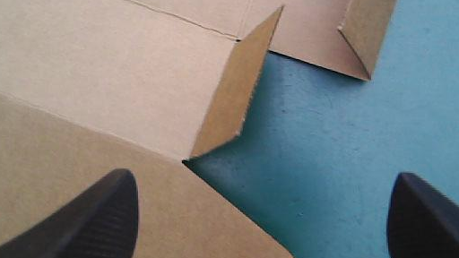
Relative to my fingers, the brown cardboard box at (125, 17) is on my left.
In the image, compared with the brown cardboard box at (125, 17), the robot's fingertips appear lower.
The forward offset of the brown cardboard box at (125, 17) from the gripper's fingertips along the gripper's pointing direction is 9.5 inches.
